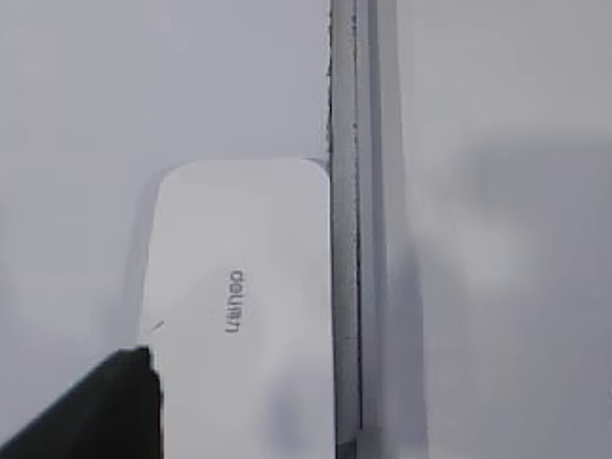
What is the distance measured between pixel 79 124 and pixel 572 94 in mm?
216

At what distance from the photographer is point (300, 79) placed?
0.413 meters

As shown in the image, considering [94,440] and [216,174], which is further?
[216,174]

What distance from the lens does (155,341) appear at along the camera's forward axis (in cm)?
30.3

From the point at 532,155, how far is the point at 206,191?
0.141m

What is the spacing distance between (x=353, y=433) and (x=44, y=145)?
7.36 inches

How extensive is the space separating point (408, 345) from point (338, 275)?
1.46 inches

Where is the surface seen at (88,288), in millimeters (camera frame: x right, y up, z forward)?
(-81, -22, 363)

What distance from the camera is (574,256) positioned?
1.184ft

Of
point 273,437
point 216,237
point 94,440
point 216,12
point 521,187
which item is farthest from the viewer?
point 216,12

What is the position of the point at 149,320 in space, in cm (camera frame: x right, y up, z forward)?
(-5.0, -2.9, 30.8)

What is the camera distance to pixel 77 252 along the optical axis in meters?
0.373

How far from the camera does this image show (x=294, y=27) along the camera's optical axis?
0.432m

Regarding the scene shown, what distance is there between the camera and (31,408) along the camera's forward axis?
33.7cm

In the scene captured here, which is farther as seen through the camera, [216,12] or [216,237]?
[216,12]

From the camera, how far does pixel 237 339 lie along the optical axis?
0.989ft

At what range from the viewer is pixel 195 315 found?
12.11 inches

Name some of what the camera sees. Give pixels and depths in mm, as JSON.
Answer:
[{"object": "white eraser", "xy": [244, 339], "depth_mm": 301}]
